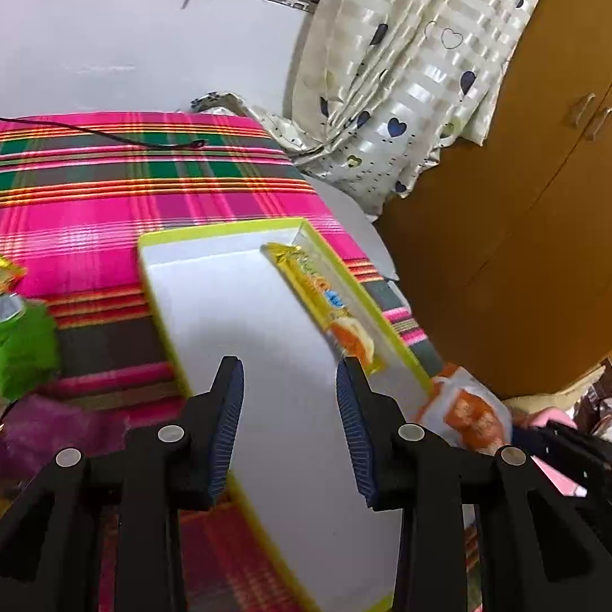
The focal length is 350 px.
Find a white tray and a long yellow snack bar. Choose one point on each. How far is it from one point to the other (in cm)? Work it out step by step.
White tray: at (221, 298), depth ≈ 25.8 cm
Long yellow snack bar: at (318, 296), depth ≈ 26.7 cm
Gap in the image plane ≈ 7.3 cm
Depth gap = 26.7 - 25.8 = 0.9 cm
Distance = sqrt(gap in the image plane^2 + depth gap^2) = sqrt(7.3^2 + 0.9^2) = 7.4 cm
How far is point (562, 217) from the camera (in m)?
0.616
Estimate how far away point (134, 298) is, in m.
0.235
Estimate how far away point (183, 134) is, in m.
0.424
